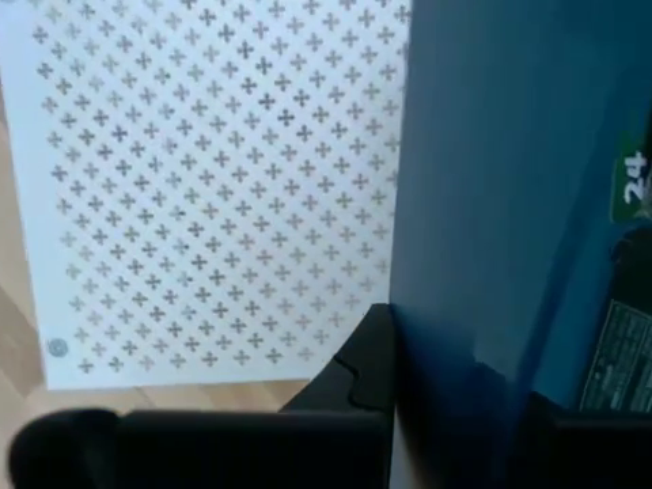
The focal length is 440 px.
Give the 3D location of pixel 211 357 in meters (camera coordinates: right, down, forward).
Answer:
(-0.056, 0.056, 0.220)

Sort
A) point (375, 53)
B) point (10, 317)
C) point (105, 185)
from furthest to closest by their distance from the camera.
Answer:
point (10, 317)
point (105, 185)
point (375, 53)

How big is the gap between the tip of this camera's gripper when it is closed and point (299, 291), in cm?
10.8

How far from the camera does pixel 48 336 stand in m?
0.23

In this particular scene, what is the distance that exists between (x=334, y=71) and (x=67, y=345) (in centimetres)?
18.9

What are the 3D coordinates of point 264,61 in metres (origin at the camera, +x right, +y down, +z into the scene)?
(-0.028, -0.084, 0.204)

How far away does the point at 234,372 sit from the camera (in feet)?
0.72

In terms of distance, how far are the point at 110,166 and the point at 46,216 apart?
4.2 centimetres

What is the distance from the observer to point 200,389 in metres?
0.37

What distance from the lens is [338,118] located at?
202mm

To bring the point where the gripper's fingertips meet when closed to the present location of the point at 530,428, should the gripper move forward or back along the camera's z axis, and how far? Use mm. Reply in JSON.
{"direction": "back", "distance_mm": 68}

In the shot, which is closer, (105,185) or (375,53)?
(375,53)

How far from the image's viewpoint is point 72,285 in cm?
22.5

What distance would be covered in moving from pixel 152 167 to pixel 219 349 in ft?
0.31

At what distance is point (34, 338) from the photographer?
383 mm

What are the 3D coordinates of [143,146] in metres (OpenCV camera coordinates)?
(-0.086, -0.047, 0.214)

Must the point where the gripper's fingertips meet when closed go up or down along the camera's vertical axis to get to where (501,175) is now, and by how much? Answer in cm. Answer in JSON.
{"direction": "up", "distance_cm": 2.5}

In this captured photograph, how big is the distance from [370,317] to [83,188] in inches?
7.19

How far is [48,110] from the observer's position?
0.713 feet

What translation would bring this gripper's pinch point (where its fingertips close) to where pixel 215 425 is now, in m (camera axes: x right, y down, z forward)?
(-0.026, -0.005, -0.073)

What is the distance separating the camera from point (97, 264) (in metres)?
0.22

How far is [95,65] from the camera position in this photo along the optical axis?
0.21 metres

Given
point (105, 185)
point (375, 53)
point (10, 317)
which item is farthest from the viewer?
point (10, 317)

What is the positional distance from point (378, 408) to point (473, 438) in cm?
1.3

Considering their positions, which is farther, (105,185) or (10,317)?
(10,317)

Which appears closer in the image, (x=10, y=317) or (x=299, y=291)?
(x=299, y=291)

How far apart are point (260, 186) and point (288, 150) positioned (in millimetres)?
22
